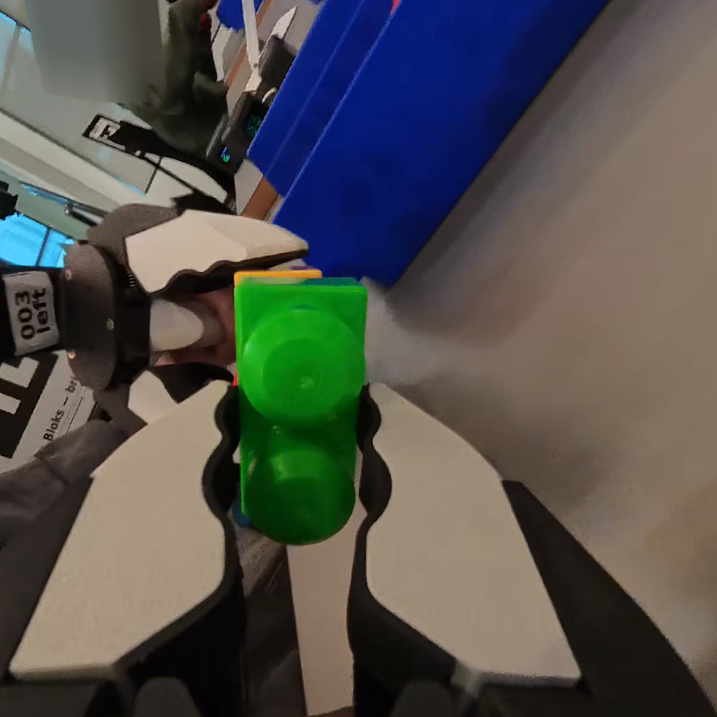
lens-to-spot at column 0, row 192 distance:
3.19 m
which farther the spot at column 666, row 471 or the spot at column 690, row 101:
the spot at column 690, row 101
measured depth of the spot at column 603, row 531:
0.18 m
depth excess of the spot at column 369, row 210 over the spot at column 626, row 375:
0.13 m
